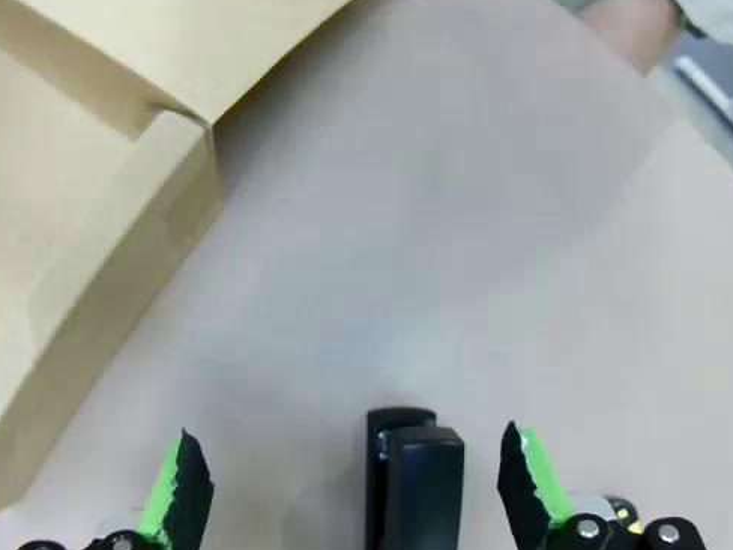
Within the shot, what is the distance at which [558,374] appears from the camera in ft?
0.89

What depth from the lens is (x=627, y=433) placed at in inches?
10.70

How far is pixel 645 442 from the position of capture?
273 mm

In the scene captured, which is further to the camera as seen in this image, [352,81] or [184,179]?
[352,81]

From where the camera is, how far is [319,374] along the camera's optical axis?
24.8cm

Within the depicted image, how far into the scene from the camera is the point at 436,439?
20.2cm

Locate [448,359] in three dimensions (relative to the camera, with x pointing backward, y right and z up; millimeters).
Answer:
(-261, 40, -41)

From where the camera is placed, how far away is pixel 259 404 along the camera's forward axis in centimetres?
24.1

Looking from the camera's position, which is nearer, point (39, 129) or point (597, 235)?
point (39, 129)

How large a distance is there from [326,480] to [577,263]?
6.79 inches

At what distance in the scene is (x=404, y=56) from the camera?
28.6cm

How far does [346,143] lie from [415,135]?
3.7 cm

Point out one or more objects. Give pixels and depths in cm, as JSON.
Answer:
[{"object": "glossy black stapler", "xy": [416, 511], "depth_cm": 19.7}]

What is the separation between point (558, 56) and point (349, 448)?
258 mm

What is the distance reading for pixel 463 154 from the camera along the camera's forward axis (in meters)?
0.28

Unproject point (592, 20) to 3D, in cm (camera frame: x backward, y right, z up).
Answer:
(-38.4, 18.5, 20.6)

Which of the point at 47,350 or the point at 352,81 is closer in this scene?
the point at 47,350

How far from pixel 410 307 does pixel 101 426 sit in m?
0.16
